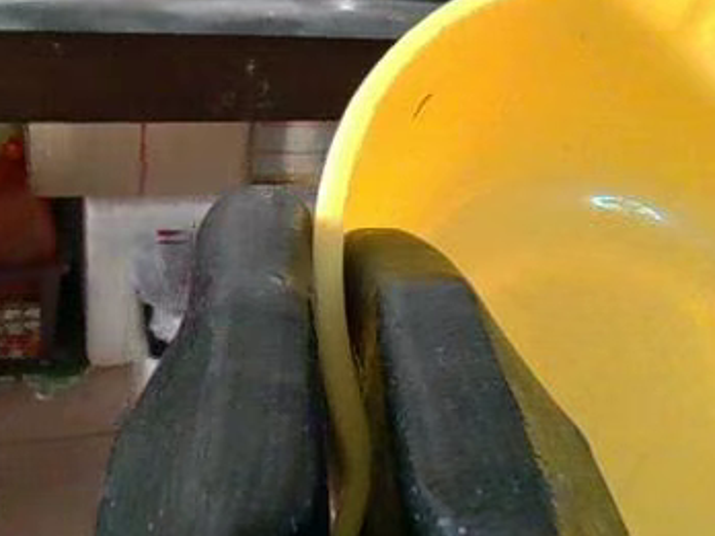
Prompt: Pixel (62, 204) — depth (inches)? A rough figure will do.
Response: 44 inches

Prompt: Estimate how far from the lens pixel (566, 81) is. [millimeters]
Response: 139 millimeters

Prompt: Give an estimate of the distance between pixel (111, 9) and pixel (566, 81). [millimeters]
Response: 440 millimeters

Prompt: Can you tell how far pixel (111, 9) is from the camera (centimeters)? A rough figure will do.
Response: 51 centimeters

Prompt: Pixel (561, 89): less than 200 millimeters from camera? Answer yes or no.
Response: Yes

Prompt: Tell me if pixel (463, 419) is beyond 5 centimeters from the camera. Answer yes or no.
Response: Yes

